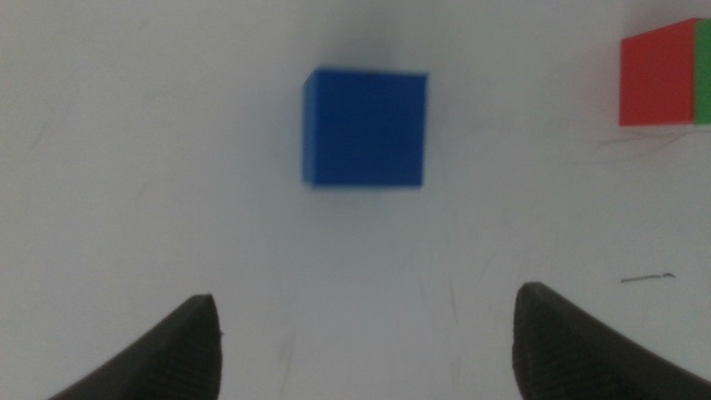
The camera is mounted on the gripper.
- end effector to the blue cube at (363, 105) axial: 5 inches.
